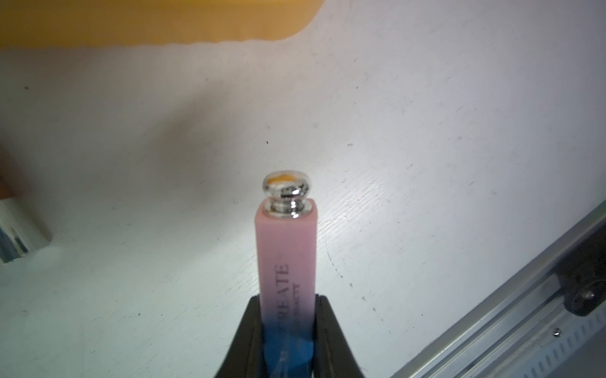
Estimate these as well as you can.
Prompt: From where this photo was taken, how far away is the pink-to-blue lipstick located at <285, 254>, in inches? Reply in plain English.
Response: The pink-to-blue lipstick located at <285, 254> has a depth from the camera of 2.6 inches.

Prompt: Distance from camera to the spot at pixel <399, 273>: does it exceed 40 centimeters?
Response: No.

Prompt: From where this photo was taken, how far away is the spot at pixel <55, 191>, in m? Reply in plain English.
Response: The camera is separated from the spot at pixel <55, 191> by 0.133 meters.

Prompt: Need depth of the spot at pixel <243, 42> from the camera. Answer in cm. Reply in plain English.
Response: Seen from the camera, the spot at pixel <243, 42> lies at a depth of 13.7 centimeters.

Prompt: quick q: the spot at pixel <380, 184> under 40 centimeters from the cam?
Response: Yes.

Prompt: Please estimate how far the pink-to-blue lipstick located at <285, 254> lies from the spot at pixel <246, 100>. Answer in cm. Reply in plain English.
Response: As the crow flies, the pink-to-blue lipstick located at <285, 254> to the spot at pixel <246, 100> is 11.2 centimeters.

